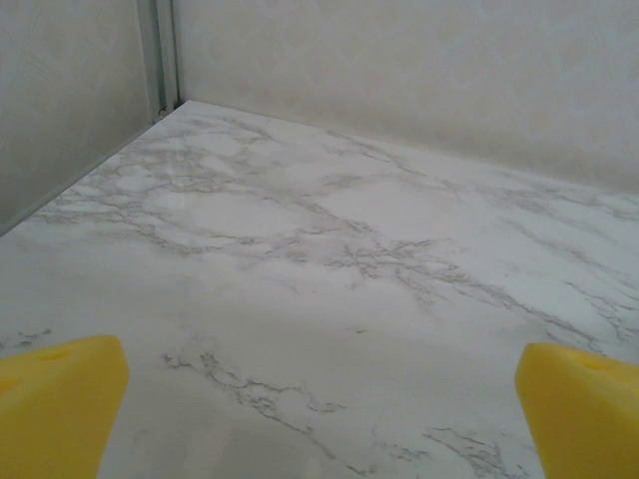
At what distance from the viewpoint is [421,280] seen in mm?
279

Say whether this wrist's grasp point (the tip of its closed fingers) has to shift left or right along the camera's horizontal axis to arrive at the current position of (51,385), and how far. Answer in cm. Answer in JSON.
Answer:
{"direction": "left", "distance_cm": 5.0}

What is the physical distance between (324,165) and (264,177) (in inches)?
2.64

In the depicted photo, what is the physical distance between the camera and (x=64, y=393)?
0.074 meters

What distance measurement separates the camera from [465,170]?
0.425 m

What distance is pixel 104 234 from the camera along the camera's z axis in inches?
10.70

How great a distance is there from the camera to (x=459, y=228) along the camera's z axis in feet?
1.107

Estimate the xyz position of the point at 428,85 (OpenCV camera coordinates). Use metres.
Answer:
(0.124, -0.171, 0.436)

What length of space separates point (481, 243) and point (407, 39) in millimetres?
238

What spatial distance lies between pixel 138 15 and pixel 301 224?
31.7cm

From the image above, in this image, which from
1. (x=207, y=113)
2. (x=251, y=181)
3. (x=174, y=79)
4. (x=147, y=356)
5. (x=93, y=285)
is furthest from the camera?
(x=174, y=79)

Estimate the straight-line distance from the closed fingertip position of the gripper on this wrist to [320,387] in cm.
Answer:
12.0

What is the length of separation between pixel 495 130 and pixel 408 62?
128 millimetres

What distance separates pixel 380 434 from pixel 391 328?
67 mm

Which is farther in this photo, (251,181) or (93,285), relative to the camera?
(251,181)

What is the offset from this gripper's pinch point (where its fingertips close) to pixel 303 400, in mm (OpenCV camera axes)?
(-9, 53, 102)

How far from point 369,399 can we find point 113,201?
23.8cm

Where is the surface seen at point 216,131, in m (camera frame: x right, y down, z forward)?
(-0.109, -0.114, 0.417)

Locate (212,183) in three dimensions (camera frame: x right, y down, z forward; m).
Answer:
(-0.092, -0.048, 0.339)

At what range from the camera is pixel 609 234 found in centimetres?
36.4

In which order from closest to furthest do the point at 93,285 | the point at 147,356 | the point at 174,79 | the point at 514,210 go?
the point at 147,356 < the point at 93,285 < the point at 514,210 < the point at 174,79

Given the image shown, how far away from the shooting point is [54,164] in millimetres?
351

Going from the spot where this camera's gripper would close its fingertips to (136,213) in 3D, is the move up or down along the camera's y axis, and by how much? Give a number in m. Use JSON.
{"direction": "up", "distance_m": 0.048}

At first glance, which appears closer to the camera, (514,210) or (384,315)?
(384,315)

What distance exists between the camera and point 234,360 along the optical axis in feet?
0.689

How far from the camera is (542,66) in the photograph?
400 mm

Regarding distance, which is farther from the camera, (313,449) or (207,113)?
(207,113)
